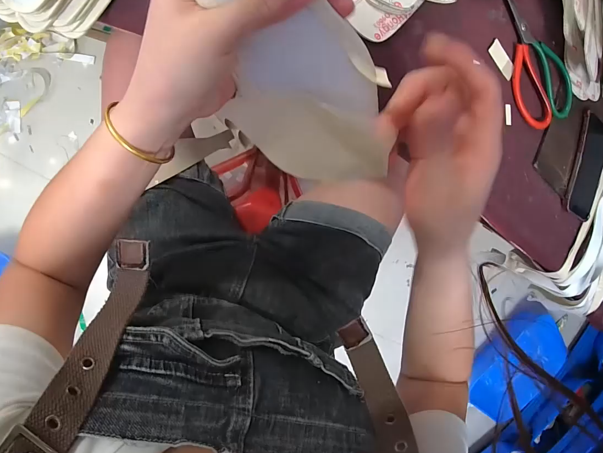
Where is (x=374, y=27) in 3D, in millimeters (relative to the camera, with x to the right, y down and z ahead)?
(82, -193, 289)

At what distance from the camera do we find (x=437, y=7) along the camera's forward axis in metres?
0.288

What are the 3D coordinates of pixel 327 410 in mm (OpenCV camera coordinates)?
(22, 120, 200)

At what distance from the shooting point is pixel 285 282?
15.06 inches

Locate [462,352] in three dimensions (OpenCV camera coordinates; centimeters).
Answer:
(16.4, 11.9, 28.9)

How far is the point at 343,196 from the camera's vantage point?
44.7 centimetres

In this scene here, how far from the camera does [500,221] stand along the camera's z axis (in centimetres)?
41.4

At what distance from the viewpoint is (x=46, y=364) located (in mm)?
143

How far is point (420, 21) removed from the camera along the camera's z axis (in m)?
0.292

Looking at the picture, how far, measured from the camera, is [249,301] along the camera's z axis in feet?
1.130

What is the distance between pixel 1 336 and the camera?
13.5 centimetres

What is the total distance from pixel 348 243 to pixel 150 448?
360mm

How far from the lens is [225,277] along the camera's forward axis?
1.148 ft
